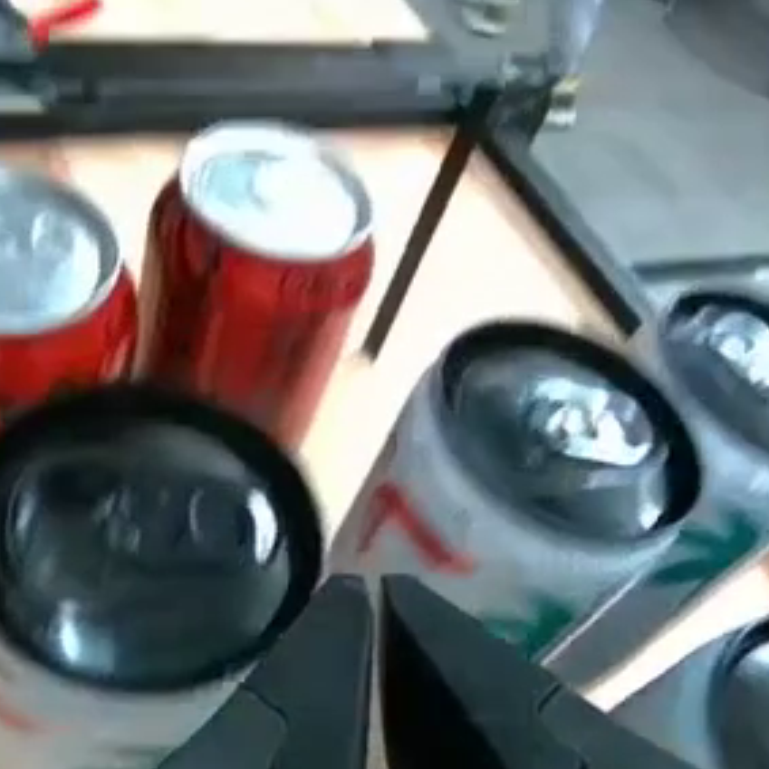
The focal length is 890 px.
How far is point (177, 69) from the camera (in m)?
0.53
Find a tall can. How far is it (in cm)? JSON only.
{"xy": [137, 531], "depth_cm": 13.1}
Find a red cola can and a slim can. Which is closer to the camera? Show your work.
Red cola can: at (259, 232), depth ≈ 22.5 cm
Slim can: at (523, 504), depth ≈ 15.1 cm
Depths: 15.1 < 22.5
Closer to the camera: slim can
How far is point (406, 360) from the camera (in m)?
0.46
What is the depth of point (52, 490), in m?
0.13
